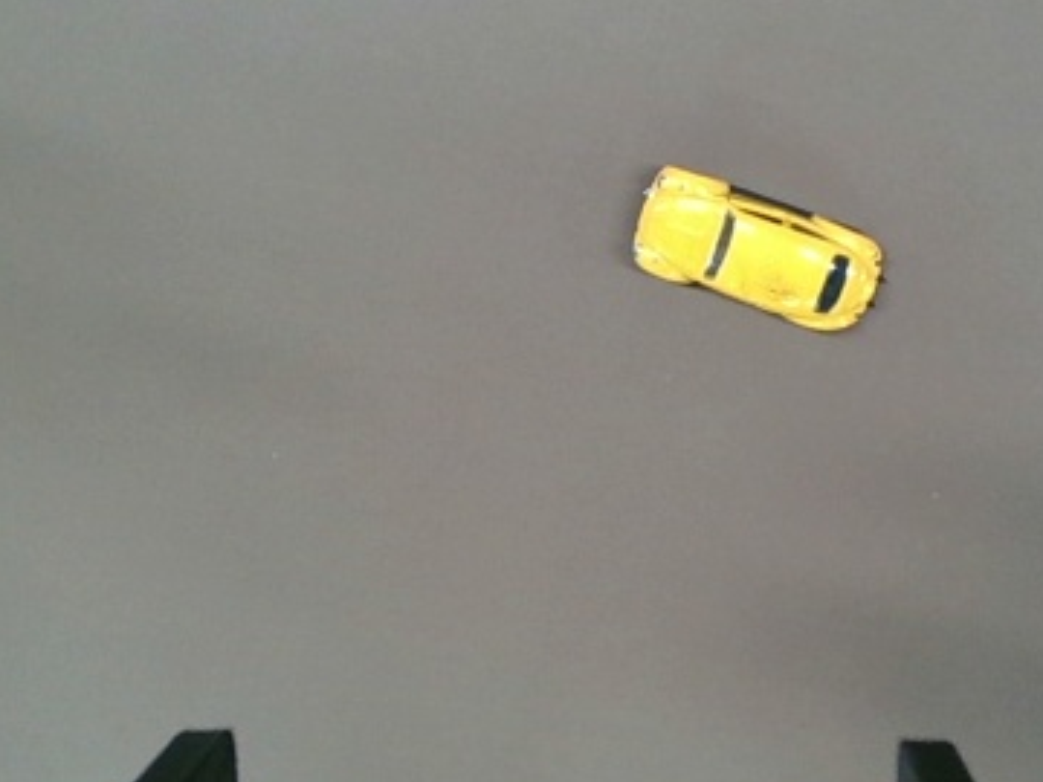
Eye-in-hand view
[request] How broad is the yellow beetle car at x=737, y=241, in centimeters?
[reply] 4.5 cm
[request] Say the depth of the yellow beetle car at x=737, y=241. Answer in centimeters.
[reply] 46.8 cm
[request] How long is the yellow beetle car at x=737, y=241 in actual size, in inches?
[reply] 4.2 in
